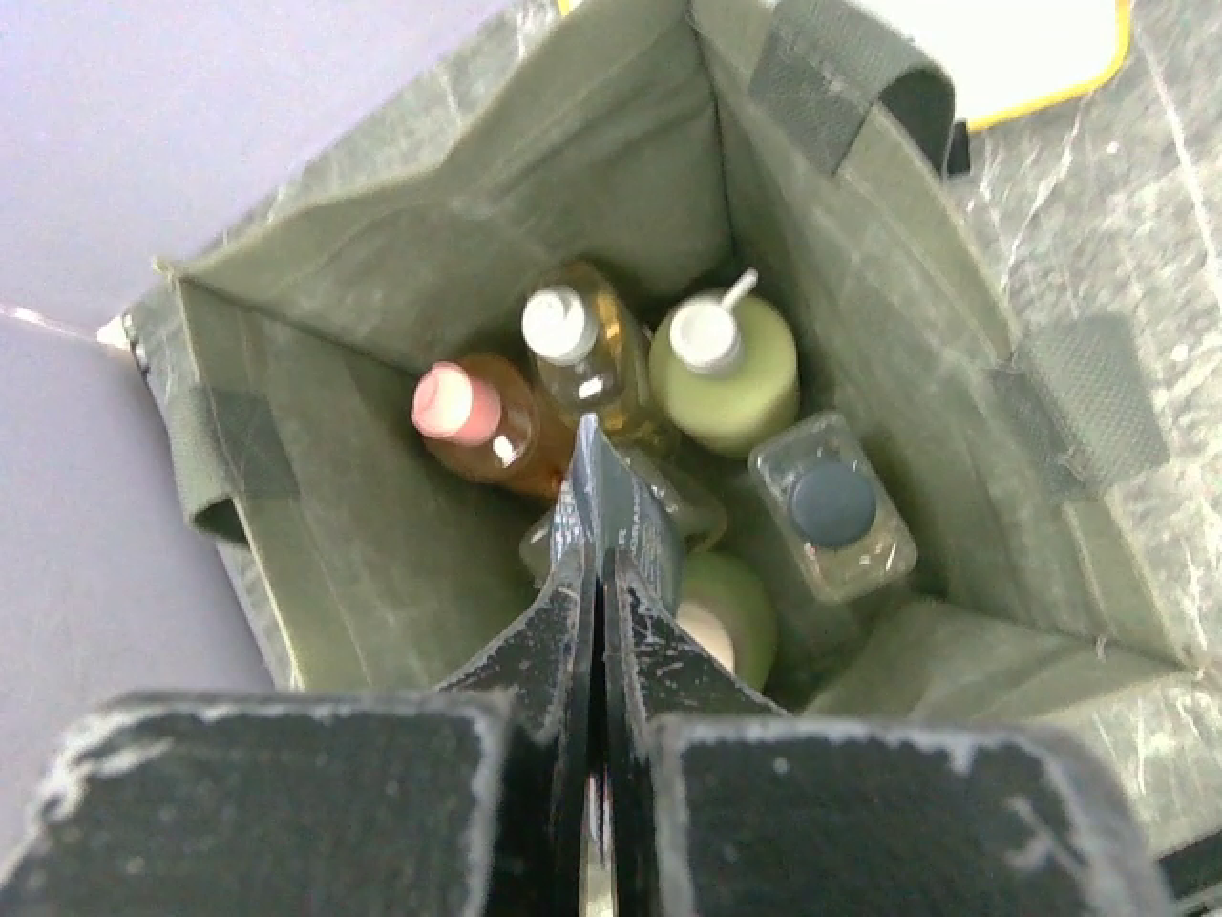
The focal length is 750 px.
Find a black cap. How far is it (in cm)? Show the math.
Pixel: (833, 501)
Opposite edges: (803, 475), (864, 536)
Apparent span = sqrt((864 - 803)^2 + (536 - 475)^2) = 86 px
True span: about 3.3 cm
Depth = focal length * true span / apparent span = 750 * 3.3 / 86 = 28.8 cm
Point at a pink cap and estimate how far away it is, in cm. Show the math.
Pixel: (455, 405)
Opposite edges: (415, 395), (501, 413)
Apparent span = sqrt((501 - 415)^2 + (413 - 395)^2) = 88 px
True span: about 4.0 cm
Depth = focal length * true span / apparent span = 750 * 4.0 / 88 = 34.1 cm
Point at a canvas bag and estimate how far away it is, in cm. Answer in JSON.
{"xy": [676, 142], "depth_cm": 30.5}
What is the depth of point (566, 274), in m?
0.38
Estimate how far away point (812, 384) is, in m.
0.43
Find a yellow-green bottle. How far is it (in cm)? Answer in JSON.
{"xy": [722, 358], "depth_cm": 33.4}
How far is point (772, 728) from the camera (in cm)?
3.3
